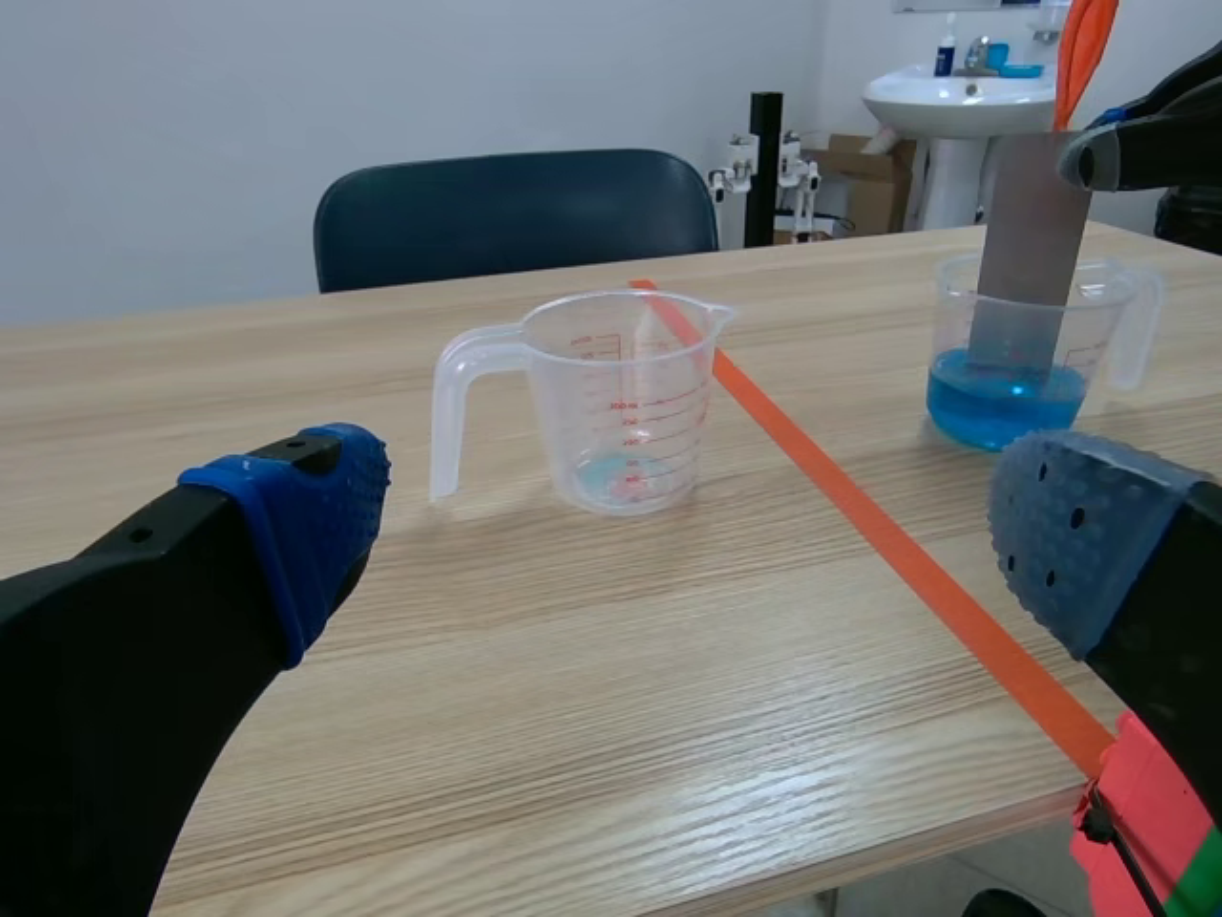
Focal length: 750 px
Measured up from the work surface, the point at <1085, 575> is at 14.5cm.
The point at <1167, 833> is 1.9cm above the work surface.
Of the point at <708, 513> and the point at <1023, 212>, the point at <708, 513> is lower.
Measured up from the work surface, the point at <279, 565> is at 14.8cm.
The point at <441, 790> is 0.0cm above the work surface.
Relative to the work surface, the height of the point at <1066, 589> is 14.2cm.
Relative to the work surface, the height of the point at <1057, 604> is 13.9cm.
